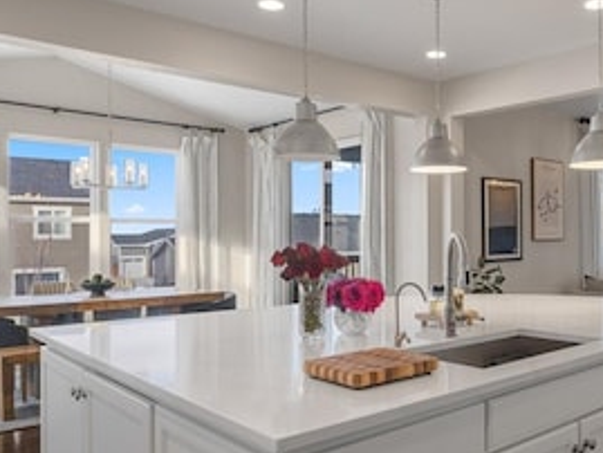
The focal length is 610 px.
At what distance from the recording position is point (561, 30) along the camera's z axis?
12.6ft

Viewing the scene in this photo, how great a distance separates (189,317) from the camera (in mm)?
3096

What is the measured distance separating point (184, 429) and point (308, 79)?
3.50 m

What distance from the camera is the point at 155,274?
8165 mm

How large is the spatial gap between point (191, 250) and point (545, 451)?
6.74m

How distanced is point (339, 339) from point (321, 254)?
337 mm

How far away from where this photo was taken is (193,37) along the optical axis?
423 centimetres

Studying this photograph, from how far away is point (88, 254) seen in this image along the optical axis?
7.54 meters

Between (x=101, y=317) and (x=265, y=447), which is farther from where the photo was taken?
(x=101, y=317)

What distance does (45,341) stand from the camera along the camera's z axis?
252 cm

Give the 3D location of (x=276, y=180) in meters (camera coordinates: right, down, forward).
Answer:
(-0.23, -0.57, 7.91)

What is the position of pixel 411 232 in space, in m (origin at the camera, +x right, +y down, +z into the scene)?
(1.06, 0.06, 5.62)

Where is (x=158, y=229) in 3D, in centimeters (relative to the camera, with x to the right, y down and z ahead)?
(-166, 5, 805)

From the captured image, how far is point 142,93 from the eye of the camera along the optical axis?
25.4 feet

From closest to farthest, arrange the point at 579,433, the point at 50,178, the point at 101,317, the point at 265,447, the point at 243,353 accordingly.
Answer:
the point at 265,447 → the point at 579,433 → the point at 243,353 → the point at 101,317 → the point at 50,178

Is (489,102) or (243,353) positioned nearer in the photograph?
(243,353)

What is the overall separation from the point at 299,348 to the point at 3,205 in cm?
568

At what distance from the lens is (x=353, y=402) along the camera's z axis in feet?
4.63

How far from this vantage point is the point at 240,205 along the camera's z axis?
27.8 ft

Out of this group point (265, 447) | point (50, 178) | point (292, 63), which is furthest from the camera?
point (50, 178)

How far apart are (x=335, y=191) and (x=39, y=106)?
10.4 feet

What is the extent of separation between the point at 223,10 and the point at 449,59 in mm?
1781

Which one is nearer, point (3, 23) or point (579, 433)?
point (579, 433)
